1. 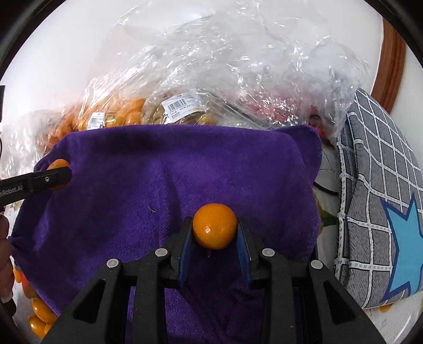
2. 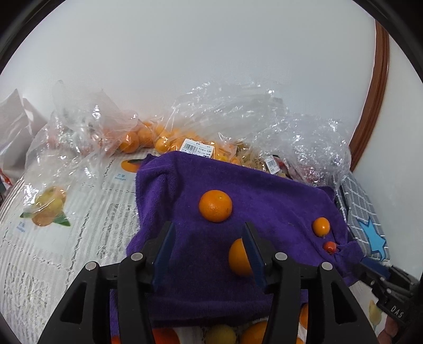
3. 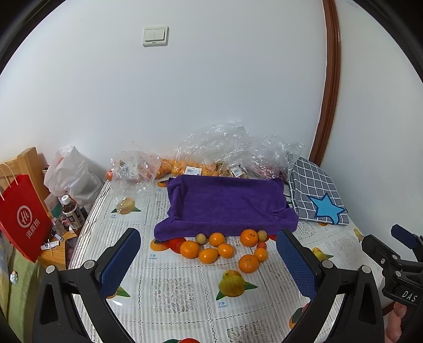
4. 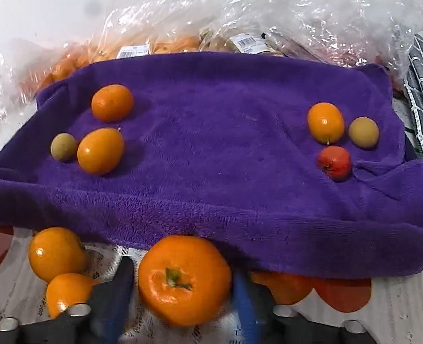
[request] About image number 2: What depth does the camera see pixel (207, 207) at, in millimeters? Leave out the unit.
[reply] 184
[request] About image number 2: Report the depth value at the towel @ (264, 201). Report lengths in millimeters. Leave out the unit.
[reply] 261
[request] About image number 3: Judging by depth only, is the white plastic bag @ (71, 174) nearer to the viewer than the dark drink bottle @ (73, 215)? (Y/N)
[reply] N
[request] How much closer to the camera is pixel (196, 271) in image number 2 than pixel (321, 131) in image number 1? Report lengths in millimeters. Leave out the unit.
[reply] 35
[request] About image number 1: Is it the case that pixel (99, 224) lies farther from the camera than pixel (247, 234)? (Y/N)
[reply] Y
